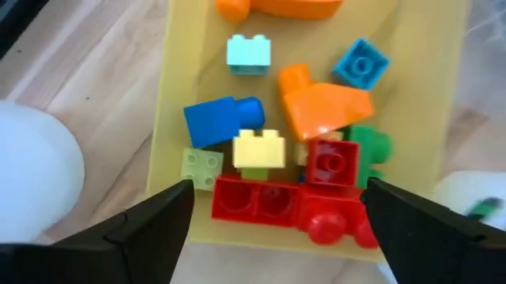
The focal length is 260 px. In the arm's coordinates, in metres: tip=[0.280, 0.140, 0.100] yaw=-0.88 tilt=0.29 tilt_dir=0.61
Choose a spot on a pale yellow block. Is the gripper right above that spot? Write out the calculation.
Pale yellow block: pixel (260, 148)
Where the gripper would land: (269, 168)
Gap right in the picture ≈ -0.005 m
Gap up in the picture ≈ 0.012 m
Picture right, in the arm's axes = (cos(yaw), sin(yaw)) = (cos(-0.88), sin(-0.88)) = (0.637, -0.771)
Picture up, in the arm's axes = (-sin(yaw), cos(yaw)) = (0.771, 0.637)
Move = gap right * picture right + gap up * picture up = -0.005 * (0.637, -0.771) + 0.012 * (0.771, 0.637) = (0.006, 0.011) m
Target = tip + move = (0.280, 0.140) + (0.006, 0.011) = (0.286, 0.151) m
Length of the move = sqrt(0.006^2 + 0.011^2) = 0.013 m
Lined up (within 0.02 m)? 0.013 < 0.02, so yes
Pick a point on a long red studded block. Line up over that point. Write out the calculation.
Long red studded block: pixel (273, 204)
Where the gripper would land: (269, 168)
Gap right in the picture ≈ 0.005 m
Gap up in the picture ≈ -0.033 m
Picture right, in the arm's axes = (cos(yaw), sin(yaw)) = (cos(-0.88), sin(-0.88)) = (0.637, -0.771)
Picture up, in the arm's axes = (-sin(yaw), cos(yaw)) = (0.771, 0.637)
Move = gap right * picture right + gap up * picture up = 0.005 * (0.637, -0.771) + (-0.033) * (0.771, 0.637) = (-0.022, -0.025) m
Target = tip + move = (0.280, 0.140) + (-0.022, -0.025) = (0.258, 0.115) m
Length of the move = sqrt((-0.022)^2 + (-0.025)^2) = 0.033 m
Lined up before moving (within 0.02 m)? 0.033 >= 0.02, so no
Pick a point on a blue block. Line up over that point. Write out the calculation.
Blue block: pixel (217, 121)
Where the gripper would land: (269, 168)
Gap right in the picture ≈ -0.036 m
Gap up in the picture ≈ 0.031 m
Picture right, in the arm's axes = (cos(yaw), sin(yaw)) = (cos(-0.88), sin(-0.88)) = (0.637, -0.771)
Picture up, in the arm's axes = (-sin(yaw), cos(yaw)) = (0.771, 0.637)
Move = gap right * picture right + gap up * picture up = -0.036 * (0.637, -0.771) + 0.031 * (0.771, 0.637) = (0.001, 0.048) m
Target = tip + move = (0.280, 0.140) + (0.001, 0.048) = (0.281, 0.188) m
Length of the move = sqrt(0.001^2 + 0.048^2) = 0.048 m
Lined up before moving (within 0.02 m)? 0.048 >= 0.02, so no
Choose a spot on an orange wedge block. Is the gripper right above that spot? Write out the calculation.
Orange wedge block: pixel (324, 106)
Where the gripper would land: (269, 168)
Gap right in the picture ≈ 0.044 m
Gap up in the picture ≈ 0.043 m
Picture right, in the arm's axes = (cos(yaw), sin(yaw)) = (cos(-0.88), sin(-0.88)) = (0.637, -0.771)
Picture up, in the arm's axes = (-sin(yaw), cos(yaw)) = (0.771, 0.637)
Move = gap right * picture right + gap up * picture up = 0.044 * (0.637, -0.771) + 0.043 * (0.771, 0.637) = (0.061, -0.007) m
Target = tip + move = (0.280, 0.140) + (0.061, -0.007) = (0.341, 0.133) m
Length of the move = sqrt(0.061^2 + (-0.007)^2) = 0.061 m
Lined up (within 0.02 m)? 0.061 >= 0.02, so no
